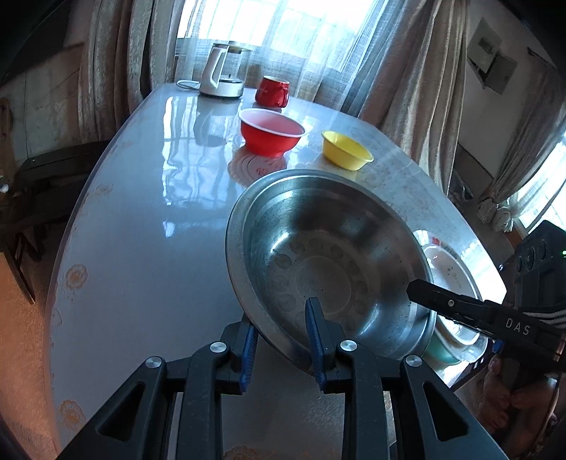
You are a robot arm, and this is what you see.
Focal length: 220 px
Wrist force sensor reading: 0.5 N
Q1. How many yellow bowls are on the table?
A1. Just one

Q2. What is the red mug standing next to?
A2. The red mug is next to the white and silver kettle-like appliance.

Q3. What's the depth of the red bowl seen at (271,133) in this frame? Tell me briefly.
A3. Approximately 0.277 m.

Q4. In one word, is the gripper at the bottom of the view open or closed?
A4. Open

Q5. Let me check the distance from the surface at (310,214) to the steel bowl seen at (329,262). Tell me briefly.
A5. They're about 0.048 m apart.

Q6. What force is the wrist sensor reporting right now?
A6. 0.5 N

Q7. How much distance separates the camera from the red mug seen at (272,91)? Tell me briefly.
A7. Approximately 0.488 m.

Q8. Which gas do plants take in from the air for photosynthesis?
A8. Carbon dioxide

